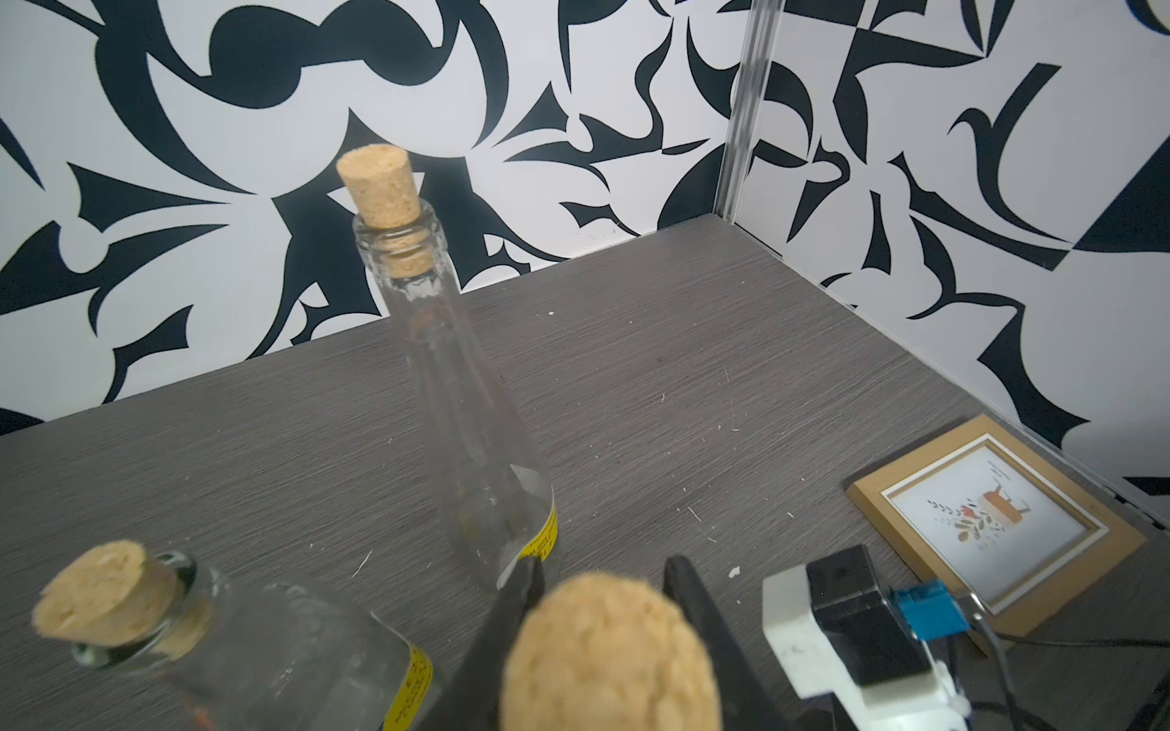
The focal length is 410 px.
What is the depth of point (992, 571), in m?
0.352
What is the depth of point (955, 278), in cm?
52.8
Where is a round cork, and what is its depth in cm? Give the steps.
Pixel: (607, 643)
Edge pixels: (510, 651), (705, 651)
Size in the image = 705 - 510 = 195 px
Physical size ≈ 3.1 cm
Depth = focal length * physical size / size in the image = 410 * 3.1 / 195 = 6.5 cm
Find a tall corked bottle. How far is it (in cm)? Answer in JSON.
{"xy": [485, 463], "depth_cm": 22.0}
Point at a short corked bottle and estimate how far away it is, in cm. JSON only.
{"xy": [278, 658], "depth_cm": 15.4}
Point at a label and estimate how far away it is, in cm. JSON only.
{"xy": [420, 674], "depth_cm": 22.9}
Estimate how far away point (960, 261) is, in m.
0.517
